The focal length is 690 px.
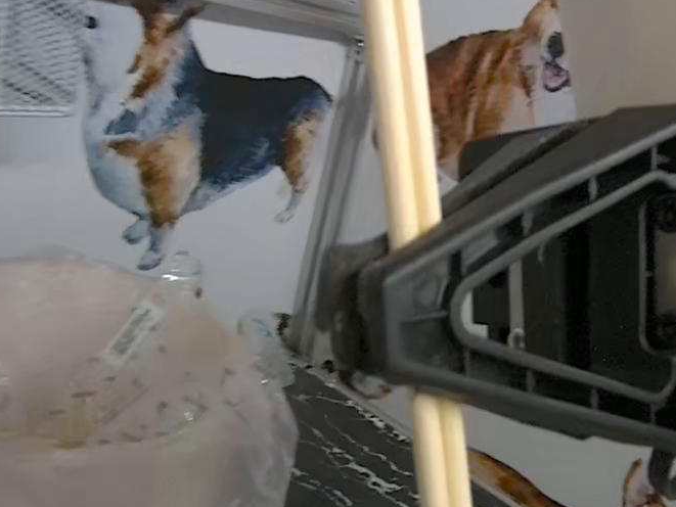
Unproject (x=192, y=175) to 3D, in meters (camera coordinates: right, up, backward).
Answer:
(-0.144, 0.073, -0.779)

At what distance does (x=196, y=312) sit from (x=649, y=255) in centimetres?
37.1

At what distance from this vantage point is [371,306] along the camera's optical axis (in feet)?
0.310

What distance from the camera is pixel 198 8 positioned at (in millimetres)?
713

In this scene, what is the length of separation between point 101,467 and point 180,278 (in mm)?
501

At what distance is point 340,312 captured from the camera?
0.319ft

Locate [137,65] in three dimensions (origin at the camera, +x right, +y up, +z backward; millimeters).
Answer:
(-173, 155, -689)

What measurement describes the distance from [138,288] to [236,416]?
0.139 meters

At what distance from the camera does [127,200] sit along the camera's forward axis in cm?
73.6

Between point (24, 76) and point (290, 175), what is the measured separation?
426 mm

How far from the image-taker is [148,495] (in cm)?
34.1

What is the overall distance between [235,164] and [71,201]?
0.188m

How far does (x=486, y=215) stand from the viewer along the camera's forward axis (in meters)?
0.104

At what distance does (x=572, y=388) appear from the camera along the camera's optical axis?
4.67 inches

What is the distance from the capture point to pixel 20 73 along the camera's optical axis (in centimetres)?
47.7

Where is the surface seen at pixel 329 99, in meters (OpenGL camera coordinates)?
(-0.001, 0.173, -0.887)

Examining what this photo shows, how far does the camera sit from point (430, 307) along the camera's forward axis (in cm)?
9.9
